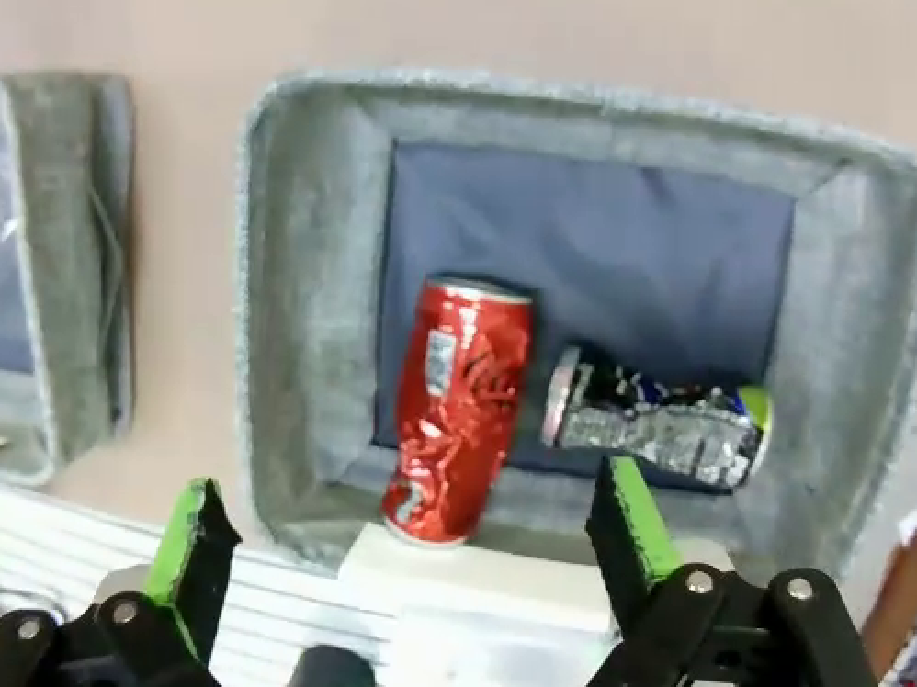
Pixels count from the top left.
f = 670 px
Question: Suppose the fingers open to 1 inch. Is the red can located at [447, 408] too wide to slip between them? Reply YES or NO.
Answer: YES

Question: To get to the red can located at [447, 408], must the silvery can located at [656, 419] move right or left in the picture?
Answer: left

Question: in this photo, which way does the basket located at [298, 280] have to slide to end up at the silvery can located at [656, 419]: right or left?
Answer: right

Question: In the image, does the silvery can located at [656, 419] appear up or down from the basket located at [298, 280]?
Answer: down

